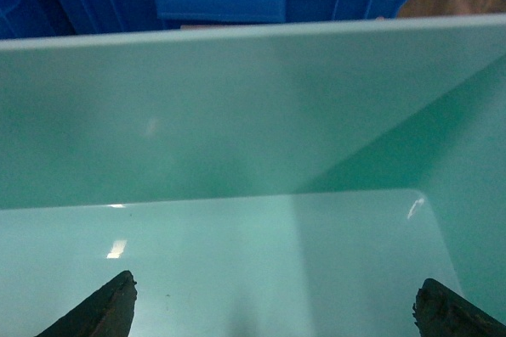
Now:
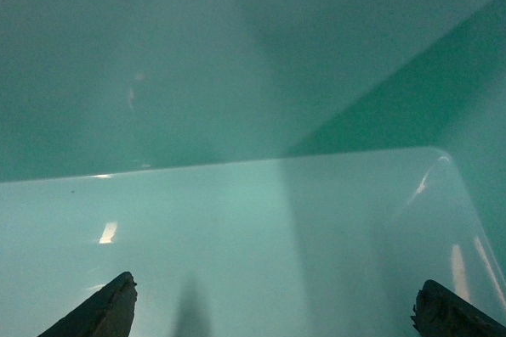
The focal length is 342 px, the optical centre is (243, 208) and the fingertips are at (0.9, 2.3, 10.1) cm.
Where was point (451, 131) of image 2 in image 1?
[427, 177]
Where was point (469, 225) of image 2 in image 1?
[439, 252]
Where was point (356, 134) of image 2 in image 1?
[355, 176]
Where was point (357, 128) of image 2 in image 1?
[357, 171]
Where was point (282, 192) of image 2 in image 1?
[293, 220]
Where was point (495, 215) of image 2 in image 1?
[457, 245]
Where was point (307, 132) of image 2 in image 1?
[317, 174]
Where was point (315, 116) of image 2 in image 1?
[324, 163]
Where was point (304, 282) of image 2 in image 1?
[308, 290]
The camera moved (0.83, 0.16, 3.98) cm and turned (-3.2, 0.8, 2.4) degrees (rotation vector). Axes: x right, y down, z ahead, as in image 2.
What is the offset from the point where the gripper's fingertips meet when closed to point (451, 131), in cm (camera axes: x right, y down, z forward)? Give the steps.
Same point in image 1: (427, 177)
Lens distortion: small
Without the rotation = (427, 177) rotated by (3.2, -0.8, -2.4) degrees = (420, 150)
Disparity in x = 420 - 451 = -31 px
Pixels from centre = 420 - 243 = 177 px
Depth = (focal length · move right - pixels from centre · move ahead) / disparity = (342 · 0.83 - 177 · 3.98) / (-31) = (283.86 - 704.46) / (-31) = -420.6 / (-31) = 13.6 cm
Right of the camera = (x - centre x) · depth / focal length = (451 - 243) · 13.6 / 342 = 8.3 cm
Down from the camera = (y - centre y) · depth / focal length = (131 - 208) · 13.6 / 342 = -3.1 cm
From the fingertips = (right, down, depth) - fingertips = (8.3, -3.1, 13.6) - (0.9, 2.3, 10.1) = (7.4, -5.4, 3.5) cm
Between the fingers? no
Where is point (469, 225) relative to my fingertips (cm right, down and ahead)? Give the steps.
Same point in image 1: (439, 252)
Lens distortion: small
Without the rotation = (439, 252) rotated by (3.2, -0.8, -2.4) degrees = (433, 224)
Disparity in x = 433 - 469 = -36 px
Pixels from centre = 433 - 243 = 190 px
Depth = (focal length · move right - pixels from centre · move ahead) / disparity = (342 · 0.83 - 190 · 3.98) / (-36) = (283.86 - 756.2) / (-36) = -472.34 / (-36) = 13.1 cm
Right of the camera ≈ 8.8 cm
Down from the camera ≈ 0.6 cm
From the fingertips = (right, down, depth) - fingertips = (8.8, 0.6, 13.1) - (0.9, 2.3, 10.1) = (7.9, -1.7, 3.0) cm
Between the fingers? no
